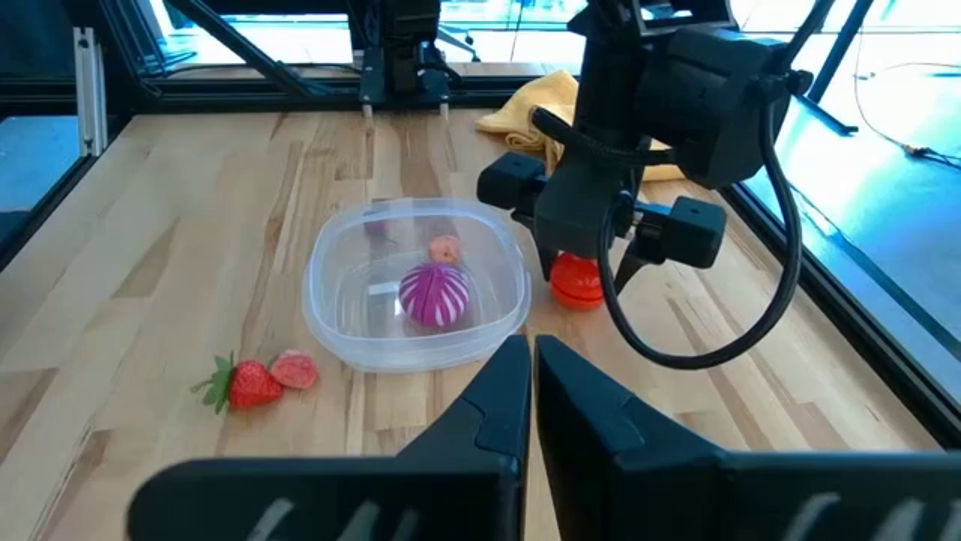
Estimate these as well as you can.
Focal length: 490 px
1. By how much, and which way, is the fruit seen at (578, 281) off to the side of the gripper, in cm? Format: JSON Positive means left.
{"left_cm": -6.5}
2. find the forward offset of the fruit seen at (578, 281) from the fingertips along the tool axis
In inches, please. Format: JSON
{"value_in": 11.5}
